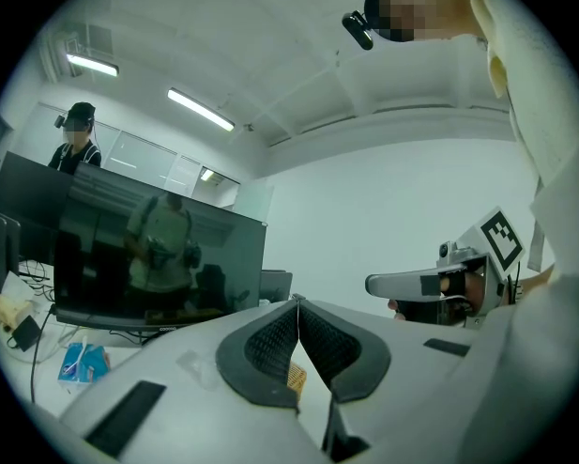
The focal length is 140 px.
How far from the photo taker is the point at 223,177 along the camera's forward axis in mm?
2876

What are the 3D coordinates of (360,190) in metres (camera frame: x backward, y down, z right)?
(-1.496, -0.486, 0.825)

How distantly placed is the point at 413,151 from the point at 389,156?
285mm

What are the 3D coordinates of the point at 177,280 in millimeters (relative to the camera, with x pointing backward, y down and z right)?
(-309, 127, -294)

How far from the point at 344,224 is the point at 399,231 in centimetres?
57.7

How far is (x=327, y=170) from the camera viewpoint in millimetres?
1922

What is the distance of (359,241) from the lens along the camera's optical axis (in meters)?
1.361

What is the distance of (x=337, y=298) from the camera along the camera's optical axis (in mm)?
1356

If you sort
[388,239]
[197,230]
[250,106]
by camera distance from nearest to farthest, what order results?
1. [197,230]
2. [388,239]
3. [250,106]

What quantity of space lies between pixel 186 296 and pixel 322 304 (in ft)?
1.298

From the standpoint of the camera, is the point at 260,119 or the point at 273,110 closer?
the point at 273,110

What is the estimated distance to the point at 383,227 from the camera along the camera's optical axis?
4.050 feet

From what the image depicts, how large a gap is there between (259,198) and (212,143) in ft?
5.246

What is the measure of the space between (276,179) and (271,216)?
0.806m

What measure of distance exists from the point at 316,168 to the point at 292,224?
3.130ft

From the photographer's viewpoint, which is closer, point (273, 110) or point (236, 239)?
point (236, 239)

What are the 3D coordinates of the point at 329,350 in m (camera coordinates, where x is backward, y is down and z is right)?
(-0.069, 0.072, 0.024)

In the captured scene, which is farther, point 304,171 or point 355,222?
point 304,171

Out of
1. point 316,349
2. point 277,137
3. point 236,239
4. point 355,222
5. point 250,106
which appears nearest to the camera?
point 316,349

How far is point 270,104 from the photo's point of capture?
169.5cm

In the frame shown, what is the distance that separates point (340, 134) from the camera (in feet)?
6.665

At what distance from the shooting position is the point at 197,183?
2.542 metres

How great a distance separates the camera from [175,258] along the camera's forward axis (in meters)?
0.311
